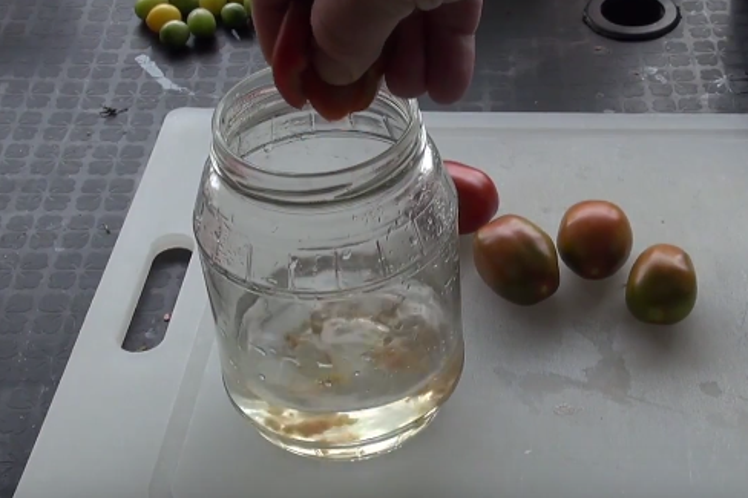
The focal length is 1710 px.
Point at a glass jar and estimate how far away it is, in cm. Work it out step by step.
Position in the image: (331, 270)
Edges: (267, 71), (365, 457)
Size in pixels = √((365 - 267)² + (457 - 71)²) = 398 px
True size ≈ 15.3 cm
Distance from the camera = focal length · true size / size in pixels = 1710 · 15.3 / 398 = 65.7 cm
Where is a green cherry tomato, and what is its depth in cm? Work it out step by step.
Position in the image: (662, 285)
Edges: (653, 324), (670, 245)
Size in pixels = √((670 - 653)² + (324 - 245)²) = 81 px
True size ≈ 3.2 cm
Distance from the camera = focal length · true size / size in pixels = 1710 · 3.2 / 81 = 67.6 cm
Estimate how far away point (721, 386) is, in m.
0.681
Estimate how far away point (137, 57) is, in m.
0.888
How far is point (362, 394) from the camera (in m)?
0.657
